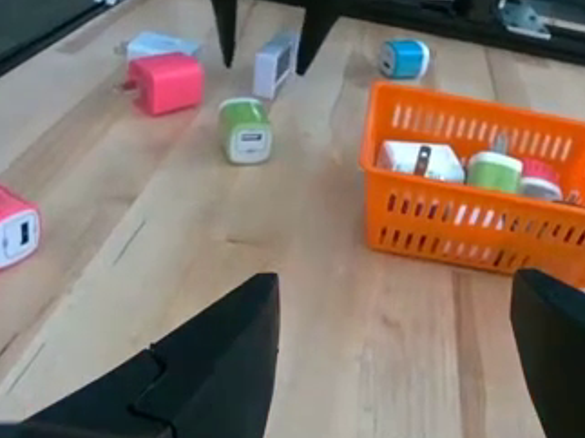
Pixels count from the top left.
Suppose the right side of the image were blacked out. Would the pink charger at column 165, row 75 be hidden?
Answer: no
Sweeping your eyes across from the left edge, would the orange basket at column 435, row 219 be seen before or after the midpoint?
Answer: after
